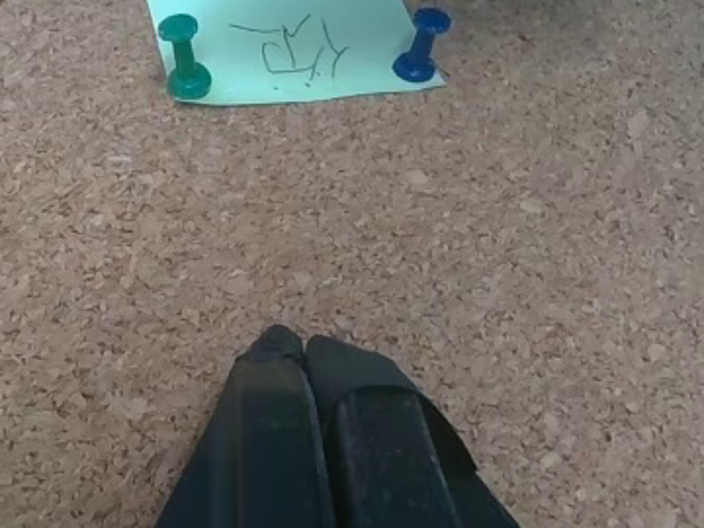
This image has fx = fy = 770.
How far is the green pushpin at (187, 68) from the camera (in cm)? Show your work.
Real span ~ 1.5 cm
Endpoints: (177, 14), (193, 100)
Apparent span = sqrt((193 - 177)**2 + (100 - 14)**2) = 87 px
Distance from the camera = focal length * real span / apparent span = 770 * 1.5 / 87 = 13.3 cm
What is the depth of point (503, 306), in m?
0.117
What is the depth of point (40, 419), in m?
0.101
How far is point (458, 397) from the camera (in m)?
0.108
